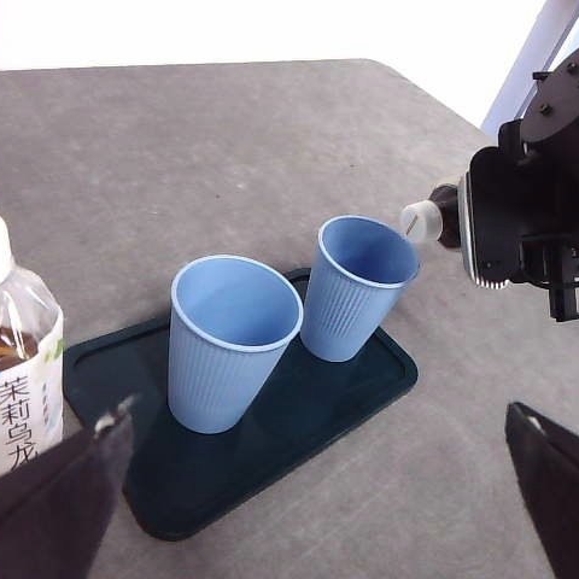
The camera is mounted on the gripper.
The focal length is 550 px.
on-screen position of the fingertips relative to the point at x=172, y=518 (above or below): above
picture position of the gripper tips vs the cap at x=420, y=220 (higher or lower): lower
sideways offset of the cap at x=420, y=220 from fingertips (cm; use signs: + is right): 7.5
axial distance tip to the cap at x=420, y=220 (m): 0.304
